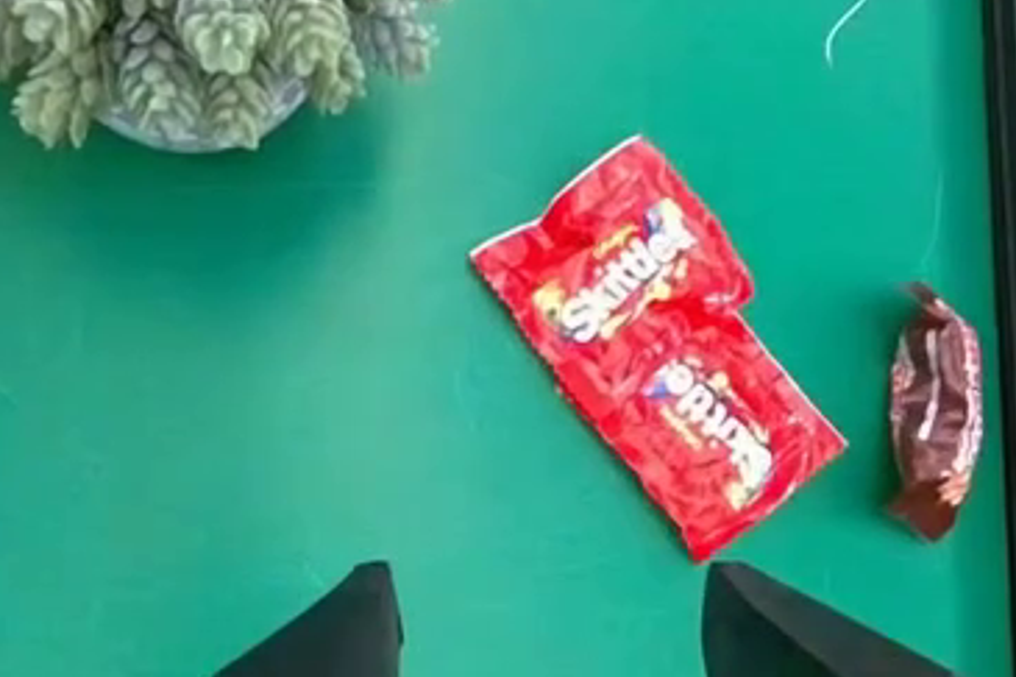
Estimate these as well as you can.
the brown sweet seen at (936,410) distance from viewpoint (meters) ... 0.321
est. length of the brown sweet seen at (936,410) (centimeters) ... 9.0
